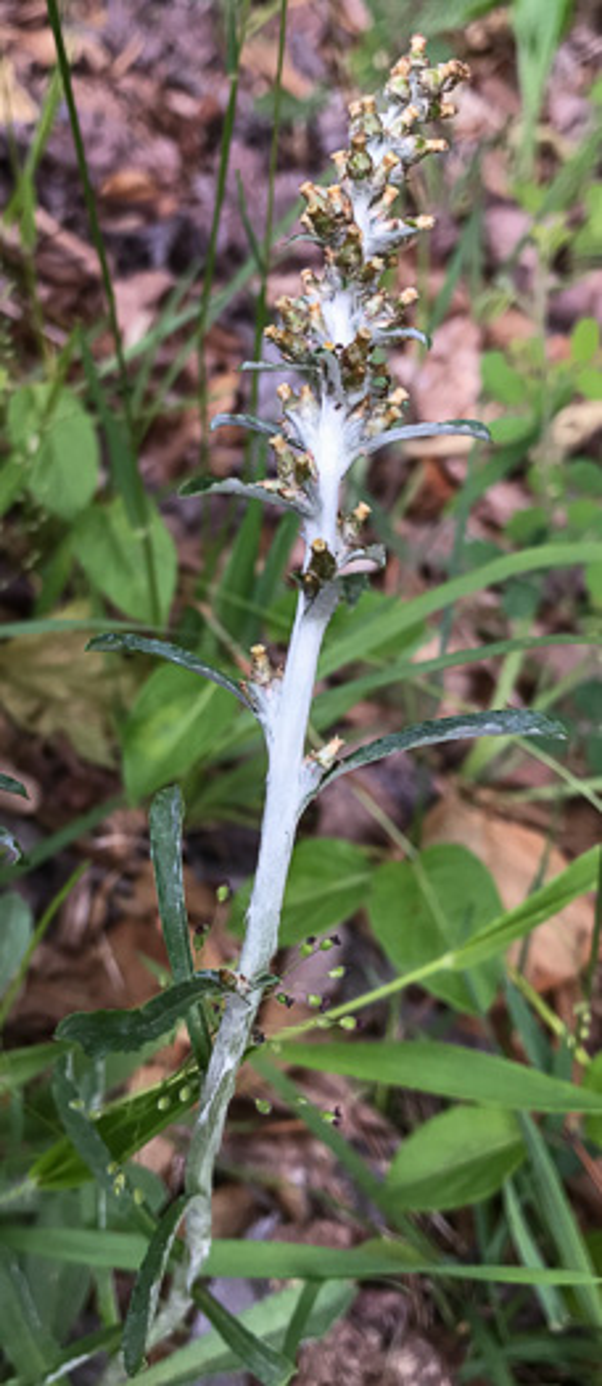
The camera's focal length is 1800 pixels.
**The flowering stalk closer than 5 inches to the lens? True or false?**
false

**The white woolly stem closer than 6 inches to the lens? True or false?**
false

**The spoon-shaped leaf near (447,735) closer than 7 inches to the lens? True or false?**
false

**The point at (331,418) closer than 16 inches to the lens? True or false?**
true

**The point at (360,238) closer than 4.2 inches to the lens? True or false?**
false

